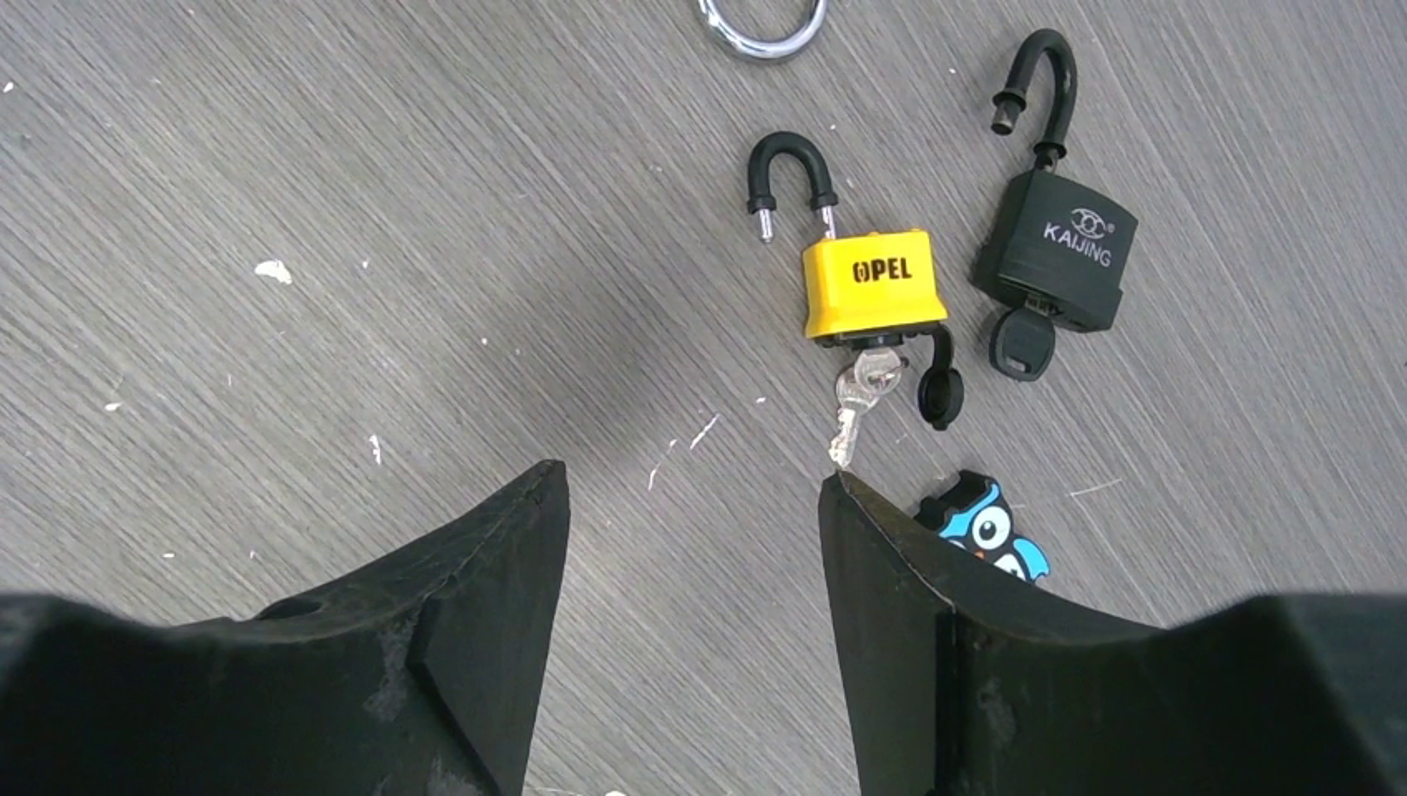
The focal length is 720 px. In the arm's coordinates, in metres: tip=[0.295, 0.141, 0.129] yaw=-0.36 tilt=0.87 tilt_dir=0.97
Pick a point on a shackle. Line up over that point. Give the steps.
Shackle: at (1047, 45)
Where the gripper would land: (612, 431)
Gap right in the image ≈ 0.165 m
Gap up in the image ≈ 0.147 m
Image right, in the arm's axes = (cos(yaw), sin(yaw)) = (cos(-0.36), sin(-0.36)) = (0.936, -0.352)
Image up, in the arm's axes = (-sin(yaw), cos(yaw)) = (0.352, 0.936)
Move = gap right × image right + gap up × image up = 0.165 × (0.936, -0.352) + 0.147 × (0.352, 0.936) = (0.206, 0.080) m
Goal = tip + move = (0.295, 0.141) + (0.206, 0.080) = (0.501, 0.221) m
Distance to move = √(0.206² + 0.080²) = 0.221 m
Lined up already (within 0.02 m)? 0.221 ≥ 0.02, so no
